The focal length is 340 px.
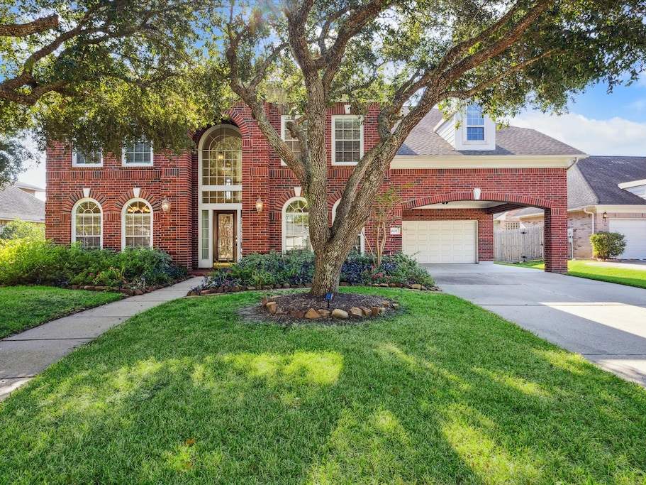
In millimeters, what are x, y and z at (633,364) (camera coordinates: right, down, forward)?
(3181, 1252, 3604)

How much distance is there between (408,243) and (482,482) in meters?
14.5

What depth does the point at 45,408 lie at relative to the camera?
2.46 meters

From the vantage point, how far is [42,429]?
7.25 feet

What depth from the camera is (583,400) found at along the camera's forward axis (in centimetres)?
272

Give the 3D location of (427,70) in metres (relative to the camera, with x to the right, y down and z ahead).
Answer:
(2.09, -3.47, 6.95)

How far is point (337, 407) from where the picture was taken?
2533 mm

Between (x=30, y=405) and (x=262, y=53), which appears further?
(x=262, y=53)

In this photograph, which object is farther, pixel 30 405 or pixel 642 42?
pixel 642 42

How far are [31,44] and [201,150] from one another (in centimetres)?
607

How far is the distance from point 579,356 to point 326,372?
110 inches

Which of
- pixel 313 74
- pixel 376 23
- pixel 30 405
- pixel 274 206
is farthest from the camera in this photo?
pixel 274 206

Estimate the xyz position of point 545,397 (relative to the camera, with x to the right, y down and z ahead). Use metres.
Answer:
(1.76, 1.22, 2.75)

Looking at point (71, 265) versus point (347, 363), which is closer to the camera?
point (347, 363)

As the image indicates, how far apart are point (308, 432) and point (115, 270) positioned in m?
7.88

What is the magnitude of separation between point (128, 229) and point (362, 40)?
9069mm

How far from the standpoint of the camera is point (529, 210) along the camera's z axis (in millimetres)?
20772

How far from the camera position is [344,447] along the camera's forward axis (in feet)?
6.82

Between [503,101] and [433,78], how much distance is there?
104 inches

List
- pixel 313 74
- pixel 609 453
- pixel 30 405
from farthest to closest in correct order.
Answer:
1. pixel 313 74
2. pixel 30 405
3. pixel 609 453

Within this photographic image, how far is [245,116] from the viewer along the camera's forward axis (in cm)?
1080

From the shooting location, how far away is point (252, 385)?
9.38ft

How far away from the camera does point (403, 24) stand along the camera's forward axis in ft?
22.4
